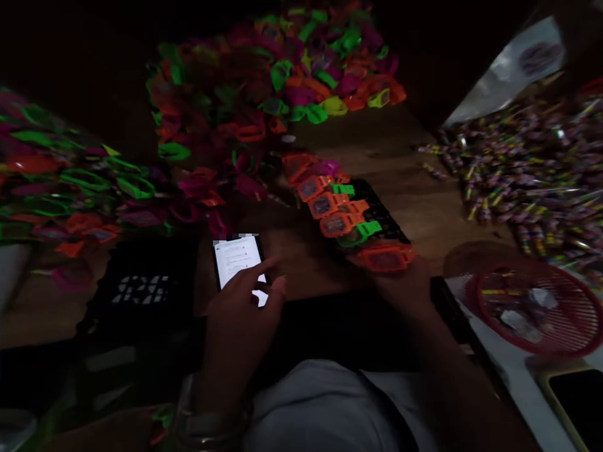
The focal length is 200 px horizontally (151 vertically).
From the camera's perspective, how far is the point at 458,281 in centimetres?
28.1

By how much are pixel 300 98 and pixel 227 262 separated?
447 mm

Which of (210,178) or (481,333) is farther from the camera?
(210,178)

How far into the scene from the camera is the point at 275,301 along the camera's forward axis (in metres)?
0.198

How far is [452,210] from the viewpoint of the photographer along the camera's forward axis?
1.025ft

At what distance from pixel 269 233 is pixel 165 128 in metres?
0.349

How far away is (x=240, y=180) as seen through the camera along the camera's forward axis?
0.336 m

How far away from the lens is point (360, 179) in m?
0.356

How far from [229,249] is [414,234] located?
0.294 m

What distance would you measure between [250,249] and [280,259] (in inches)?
2.04

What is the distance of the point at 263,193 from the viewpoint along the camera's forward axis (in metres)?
0.350

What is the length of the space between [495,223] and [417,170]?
0.561ft

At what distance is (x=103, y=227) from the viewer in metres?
0.357

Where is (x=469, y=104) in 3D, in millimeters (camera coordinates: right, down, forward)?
(279, -267, 311)

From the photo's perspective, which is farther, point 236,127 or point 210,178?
point 236,127

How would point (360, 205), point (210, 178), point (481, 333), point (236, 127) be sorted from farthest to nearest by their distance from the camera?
point (236, 127) → point (210, 178) → point (481, 333) → point (360, 205)

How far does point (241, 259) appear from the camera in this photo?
0.307 m

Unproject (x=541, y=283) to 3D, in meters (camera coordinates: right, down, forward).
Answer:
(0.354, 0.112, 0.269)

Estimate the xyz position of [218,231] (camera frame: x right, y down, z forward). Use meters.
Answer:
(-0.129, 0.012, 0.317)

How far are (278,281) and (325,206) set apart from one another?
0.410 feet

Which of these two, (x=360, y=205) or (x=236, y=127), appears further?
(x=236, y=127)

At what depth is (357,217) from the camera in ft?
0.708

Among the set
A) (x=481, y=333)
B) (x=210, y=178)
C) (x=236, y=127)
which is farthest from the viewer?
(x=236, y=127)
